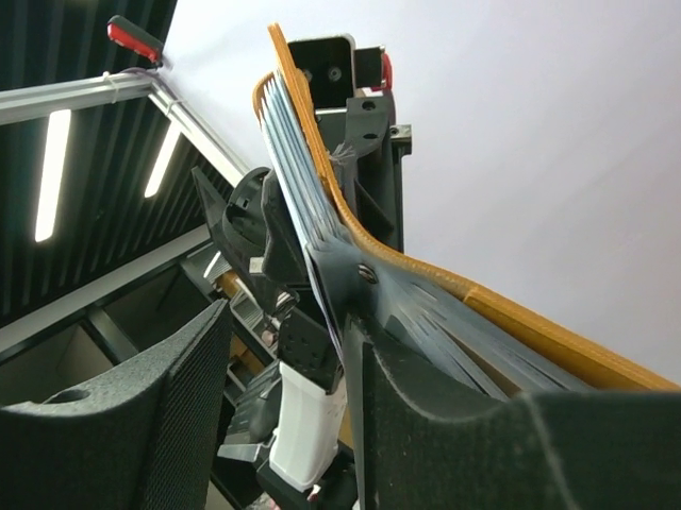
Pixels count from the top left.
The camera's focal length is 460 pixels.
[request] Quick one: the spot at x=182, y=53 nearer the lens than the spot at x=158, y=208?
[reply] Yes
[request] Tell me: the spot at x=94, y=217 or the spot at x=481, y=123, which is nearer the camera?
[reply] The spot at x=481, y=123
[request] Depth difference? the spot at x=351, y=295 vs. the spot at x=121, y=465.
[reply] Approximately 8.6 centimetres
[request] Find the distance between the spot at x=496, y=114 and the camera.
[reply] Approximately 54.3 centimetres
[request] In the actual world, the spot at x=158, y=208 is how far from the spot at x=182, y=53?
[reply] Approximately 342.1 centimetres
